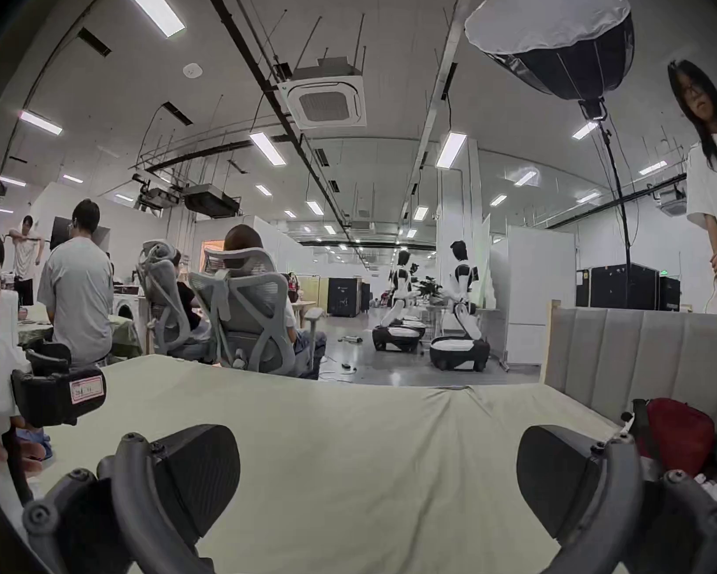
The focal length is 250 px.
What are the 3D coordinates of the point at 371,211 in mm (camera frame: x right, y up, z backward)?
(401, 2613, -8349)

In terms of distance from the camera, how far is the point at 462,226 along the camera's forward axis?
5552 millimetres

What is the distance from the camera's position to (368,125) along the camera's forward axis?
5.362m

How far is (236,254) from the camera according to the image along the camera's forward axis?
93.2cm

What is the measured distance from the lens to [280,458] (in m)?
0.434

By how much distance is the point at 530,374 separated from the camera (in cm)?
224.1

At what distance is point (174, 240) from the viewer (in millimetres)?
5985

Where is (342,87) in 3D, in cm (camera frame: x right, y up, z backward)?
(-24.8, 236.8, -236.6)

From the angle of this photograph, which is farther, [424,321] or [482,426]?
[424,321]

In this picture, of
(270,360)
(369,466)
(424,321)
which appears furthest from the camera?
(424,321)

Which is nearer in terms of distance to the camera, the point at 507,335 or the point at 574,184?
the point at 507,335

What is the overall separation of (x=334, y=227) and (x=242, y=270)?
7.535 m

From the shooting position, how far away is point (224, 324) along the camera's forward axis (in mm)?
1098

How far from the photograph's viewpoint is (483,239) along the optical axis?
11.234 feet

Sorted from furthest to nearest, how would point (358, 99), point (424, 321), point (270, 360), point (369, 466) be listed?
point (424, 321) → point (358, 99) → point (270, 360) → point (369, 466)

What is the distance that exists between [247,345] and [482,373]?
8.096 feet

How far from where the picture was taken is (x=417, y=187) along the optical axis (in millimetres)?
6740

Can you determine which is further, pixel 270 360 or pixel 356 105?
pixel 356 105

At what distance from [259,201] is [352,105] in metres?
5.653

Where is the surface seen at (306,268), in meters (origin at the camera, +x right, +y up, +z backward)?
(-1.665, 0.610, -7.892)

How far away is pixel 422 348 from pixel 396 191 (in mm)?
5614

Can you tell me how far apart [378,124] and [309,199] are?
3.150m

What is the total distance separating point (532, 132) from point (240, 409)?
23.127ft
